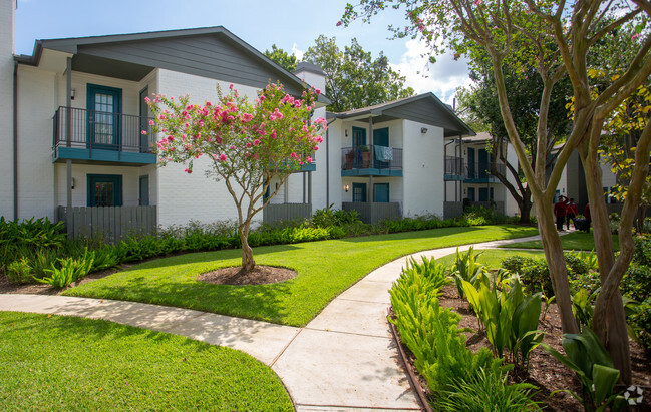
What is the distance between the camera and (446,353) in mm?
2922

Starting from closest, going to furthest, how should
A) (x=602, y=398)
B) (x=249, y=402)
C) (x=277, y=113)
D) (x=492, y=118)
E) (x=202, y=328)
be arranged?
(x=602, y=398)
(x=249, y=402)
(x=202, y=328)
(x=277, y=113)
(x=492, y=118)

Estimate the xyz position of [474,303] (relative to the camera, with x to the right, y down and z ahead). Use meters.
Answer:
(1.57, 1.02, 3.94)

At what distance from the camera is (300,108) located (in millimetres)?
7117

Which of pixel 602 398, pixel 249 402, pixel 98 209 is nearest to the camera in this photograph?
pixel 602 398

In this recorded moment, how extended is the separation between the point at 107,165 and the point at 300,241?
22.9 feet

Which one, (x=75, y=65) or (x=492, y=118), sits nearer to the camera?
(x=75, y=65)

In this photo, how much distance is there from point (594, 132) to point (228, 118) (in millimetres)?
5412

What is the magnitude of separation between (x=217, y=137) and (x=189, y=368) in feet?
14.8

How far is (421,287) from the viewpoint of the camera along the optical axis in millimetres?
5238

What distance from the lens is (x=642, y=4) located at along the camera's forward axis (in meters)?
2.98

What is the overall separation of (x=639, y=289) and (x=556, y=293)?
1.78 m

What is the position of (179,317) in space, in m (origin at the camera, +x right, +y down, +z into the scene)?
(-1.96, 1.49, 5.02)

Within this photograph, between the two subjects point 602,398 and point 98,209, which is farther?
point 98,209

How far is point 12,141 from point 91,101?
2580mm

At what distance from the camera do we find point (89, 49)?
416 inches

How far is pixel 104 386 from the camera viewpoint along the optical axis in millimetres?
3150

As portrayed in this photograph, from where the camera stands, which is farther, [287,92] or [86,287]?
[287,92]

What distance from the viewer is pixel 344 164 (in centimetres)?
1888

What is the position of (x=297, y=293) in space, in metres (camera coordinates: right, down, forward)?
(-0.45, 1.41, 6.05)

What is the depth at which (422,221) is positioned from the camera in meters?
18.9

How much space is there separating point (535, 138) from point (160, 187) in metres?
18.6

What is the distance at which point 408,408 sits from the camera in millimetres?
2871
